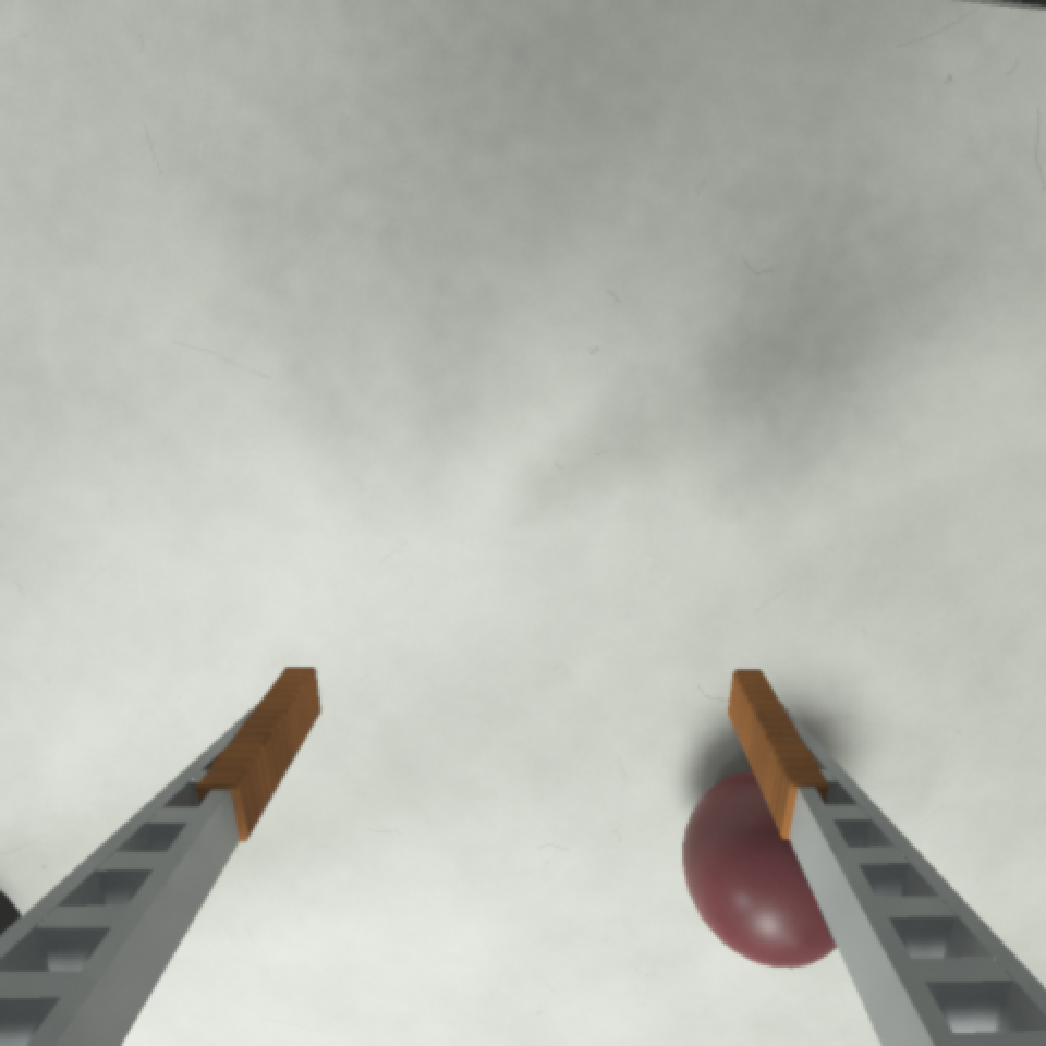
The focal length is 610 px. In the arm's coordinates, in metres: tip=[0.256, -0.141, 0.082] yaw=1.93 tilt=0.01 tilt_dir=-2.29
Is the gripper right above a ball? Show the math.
Ball: at (750, 879)
Spot straight below the gripper: (535, 582)
Offset right in the image ≈ 0.074 m
Offset up in the image ≈ -0.082 m
Image right, in the arm's axes = (cos(yaw), sin(yaw)) = (cos(1.93), sin(1.93)) = (-0.352, 0.936)
Image up, in the arm's axes = (-sin(yaw), cos(yaw)) = (-0.936, -0.352)
Move = offset right × image right + offset up × image up = 0.074 × (-0.352, 0.936) + (-0.082) × (-0.936, -0.352) = (0.051, 0.098) m
Goal = tip + move = (0.256, -0.141) + (0.051, 0.098) = (0.307, -0.043) m
Distance to move = √(0.051² + 0.098²) = 0.110 m
Lined up (within 0.02 m)? 0.110 ≥ 0.02, so no
